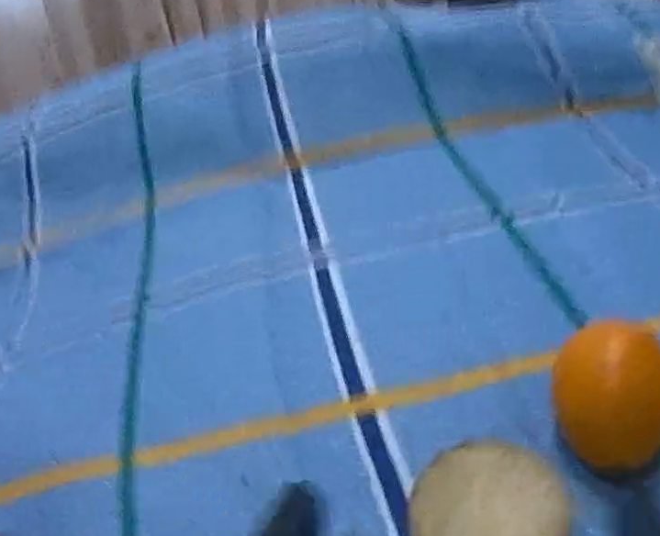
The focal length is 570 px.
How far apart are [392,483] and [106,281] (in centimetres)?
17.3

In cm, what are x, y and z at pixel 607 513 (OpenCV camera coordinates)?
(6.9, 6.2, 11.9)

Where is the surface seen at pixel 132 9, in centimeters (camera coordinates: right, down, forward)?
(-49.1, -60.8, 117.2)

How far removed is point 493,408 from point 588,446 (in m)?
0.033

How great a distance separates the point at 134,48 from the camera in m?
1.223

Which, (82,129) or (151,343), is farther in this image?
(82,129)

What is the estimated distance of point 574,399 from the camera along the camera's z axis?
127 mm

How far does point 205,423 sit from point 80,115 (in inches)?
9.01

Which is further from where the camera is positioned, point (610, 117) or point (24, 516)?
point (610, 117)

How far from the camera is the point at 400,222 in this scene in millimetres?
236

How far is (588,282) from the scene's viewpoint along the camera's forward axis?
0.613 ft

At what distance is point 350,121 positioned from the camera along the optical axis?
293 millimetres

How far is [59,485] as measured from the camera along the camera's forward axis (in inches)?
6.47

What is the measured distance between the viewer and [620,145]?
0.850 ft

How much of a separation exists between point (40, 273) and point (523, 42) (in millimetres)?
290

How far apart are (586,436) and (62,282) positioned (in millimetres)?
244

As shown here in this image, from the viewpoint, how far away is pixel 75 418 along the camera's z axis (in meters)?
0.187

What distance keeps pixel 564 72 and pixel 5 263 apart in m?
0.334

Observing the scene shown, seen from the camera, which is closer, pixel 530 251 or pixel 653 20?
pixel 530 251

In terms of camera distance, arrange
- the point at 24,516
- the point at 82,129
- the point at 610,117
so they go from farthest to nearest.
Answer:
the point at 82,129 > the point at 610,117 > the point at 24,516

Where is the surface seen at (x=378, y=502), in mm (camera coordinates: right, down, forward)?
(11, 61, 138)

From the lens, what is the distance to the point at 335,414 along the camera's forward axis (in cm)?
16.4

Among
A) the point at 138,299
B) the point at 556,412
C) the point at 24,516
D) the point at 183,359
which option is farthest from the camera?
the point at 138,299
